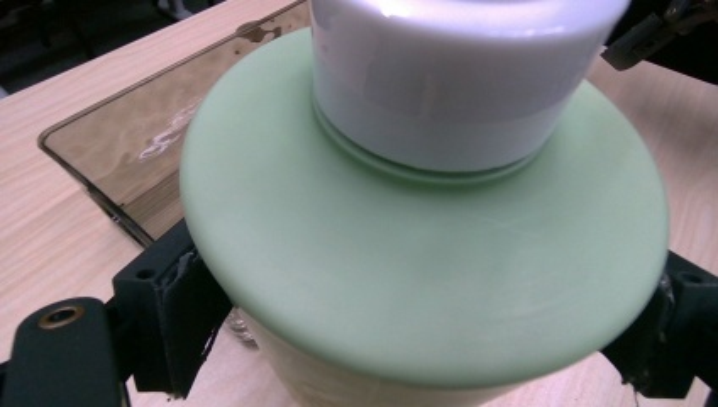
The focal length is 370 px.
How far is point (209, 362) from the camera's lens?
0.688 feet

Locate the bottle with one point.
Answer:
[424, 255]

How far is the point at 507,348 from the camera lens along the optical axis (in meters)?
0.045

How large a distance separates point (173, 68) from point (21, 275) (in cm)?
16.6

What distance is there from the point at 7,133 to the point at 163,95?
0.177 metres

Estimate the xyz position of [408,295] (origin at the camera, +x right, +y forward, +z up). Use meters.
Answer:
(0.006, 0.047, -0.012)

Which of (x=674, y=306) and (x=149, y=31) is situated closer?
(x=674, y=306)

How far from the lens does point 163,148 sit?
0.271m

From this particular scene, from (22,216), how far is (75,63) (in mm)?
1512

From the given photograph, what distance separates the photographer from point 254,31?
28.1cm

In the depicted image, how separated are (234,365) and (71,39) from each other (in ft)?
6.059

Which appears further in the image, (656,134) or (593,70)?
(593,70)

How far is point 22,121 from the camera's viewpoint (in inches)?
12.53

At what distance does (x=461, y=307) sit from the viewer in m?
0.047

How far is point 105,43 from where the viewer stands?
1.378 m

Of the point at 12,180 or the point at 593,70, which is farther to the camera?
the point at 593,70

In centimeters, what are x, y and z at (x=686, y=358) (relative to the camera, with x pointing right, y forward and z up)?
(5.6, 6.2, -2.6)

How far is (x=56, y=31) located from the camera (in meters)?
1.505
